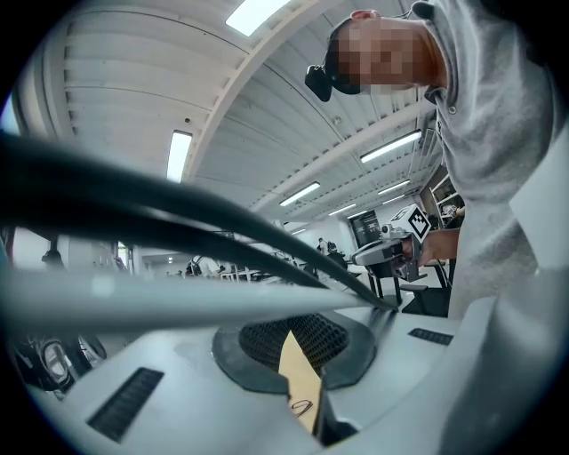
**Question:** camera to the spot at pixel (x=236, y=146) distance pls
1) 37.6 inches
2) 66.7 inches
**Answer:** 2)

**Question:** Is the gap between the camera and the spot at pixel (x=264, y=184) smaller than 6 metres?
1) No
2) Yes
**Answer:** 2)

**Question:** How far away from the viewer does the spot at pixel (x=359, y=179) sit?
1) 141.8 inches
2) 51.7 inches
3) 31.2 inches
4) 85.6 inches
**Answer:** 1)

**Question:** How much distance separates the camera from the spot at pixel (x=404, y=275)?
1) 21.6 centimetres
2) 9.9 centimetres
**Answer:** 1)

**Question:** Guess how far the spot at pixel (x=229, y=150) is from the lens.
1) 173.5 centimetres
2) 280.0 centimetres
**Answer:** 1)

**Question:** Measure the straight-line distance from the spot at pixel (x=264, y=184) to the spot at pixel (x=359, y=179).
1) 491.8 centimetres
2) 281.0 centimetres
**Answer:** 2)

